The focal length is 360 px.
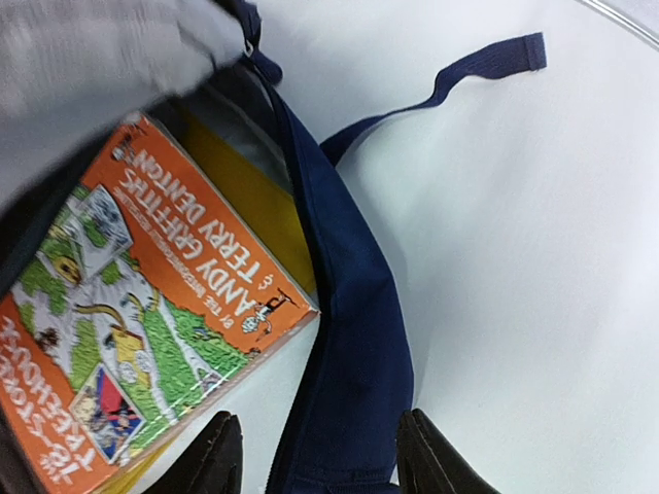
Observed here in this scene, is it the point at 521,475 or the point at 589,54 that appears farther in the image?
the point at 589,54

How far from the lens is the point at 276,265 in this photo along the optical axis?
0.15 m

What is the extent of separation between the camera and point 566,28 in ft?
0.60

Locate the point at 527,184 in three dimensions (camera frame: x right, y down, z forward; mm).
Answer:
(114, -35, 172)

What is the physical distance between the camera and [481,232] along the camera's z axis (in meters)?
0.17

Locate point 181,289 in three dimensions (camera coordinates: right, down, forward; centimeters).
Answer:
(-6.2, 1.9, 14.9)

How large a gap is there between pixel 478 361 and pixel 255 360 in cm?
10.9

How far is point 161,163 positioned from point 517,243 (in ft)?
0.61

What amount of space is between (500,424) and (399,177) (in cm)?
14.5

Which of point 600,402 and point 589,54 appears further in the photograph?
point 589,54

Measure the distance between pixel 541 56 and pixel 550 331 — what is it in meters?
0.17

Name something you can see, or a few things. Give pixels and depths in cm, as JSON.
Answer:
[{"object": "orange paperback book", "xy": [155, 298], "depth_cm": 15.0}]

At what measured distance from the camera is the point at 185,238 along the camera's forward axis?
15.3 centimetres

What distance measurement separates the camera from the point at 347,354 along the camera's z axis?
15.3cm

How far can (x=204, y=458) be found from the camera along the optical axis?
0.235 ft

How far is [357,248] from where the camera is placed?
16.1 centimetres

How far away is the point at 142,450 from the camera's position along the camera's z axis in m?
0.14
